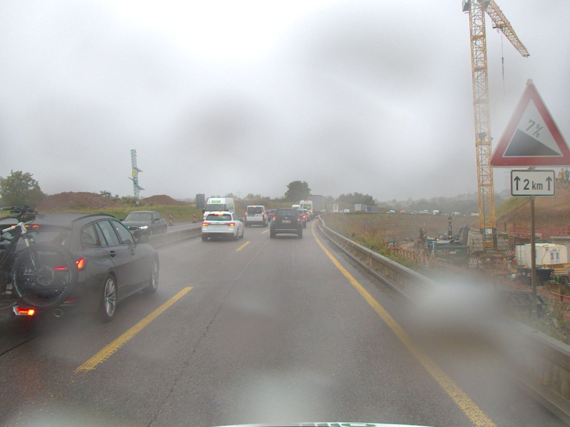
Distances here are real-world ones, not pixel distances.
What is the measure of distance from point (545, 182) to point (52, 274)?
5.90 metres

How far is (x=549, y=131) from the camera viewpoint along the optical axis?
7.19 metres

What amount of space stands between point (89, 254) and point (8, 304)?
3.21 ft

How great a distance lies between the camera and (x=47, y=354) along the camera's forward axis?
6.18 meters

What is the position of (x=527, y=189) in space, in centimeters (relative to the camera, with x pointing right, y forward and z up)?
(305, 716, 29)

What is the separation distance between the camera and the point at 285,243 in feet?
87.6

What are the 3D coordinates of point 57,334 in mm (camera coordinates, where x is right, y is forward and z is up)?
(-2364, 6067, -1206)

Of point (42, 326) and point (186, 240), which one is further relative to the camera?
point (186, 240)

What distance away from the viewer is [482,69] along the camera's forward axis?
23.5ft

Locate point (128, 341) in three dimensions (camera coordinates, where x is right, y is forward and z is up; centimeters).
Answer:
(-183, 679, -142)

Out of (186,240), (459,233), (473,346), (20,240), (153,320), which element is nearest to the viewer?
(20,240)

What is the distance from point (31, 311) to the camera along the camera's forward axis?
19.7 ft

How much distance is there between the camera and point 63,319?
6161 millimetres

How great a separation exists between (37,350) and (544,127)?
21.3 ft

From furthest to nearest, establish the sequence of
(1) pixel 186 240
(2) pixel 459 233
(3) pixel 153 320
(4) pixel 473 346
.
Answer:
1. (1) pixel 186 240
2. (3) pixel 153 320
3. (2) pixel 459 233
4. (4) pixel 473 346

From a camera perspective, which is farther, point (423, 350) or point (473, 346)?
point (423, 350)

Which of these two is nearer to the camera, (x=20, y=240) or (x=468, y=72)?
(x=20, y=240)

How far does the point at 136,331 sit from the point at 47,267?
1.63 metres

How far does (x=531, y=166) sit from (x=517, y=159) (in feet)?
0.67

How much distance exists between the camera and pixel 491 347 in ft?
23.2

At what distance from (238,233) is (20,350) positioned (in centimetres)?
2174

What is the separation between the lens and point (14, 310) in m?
5.94

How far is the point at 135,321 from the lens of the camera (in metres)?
7.94
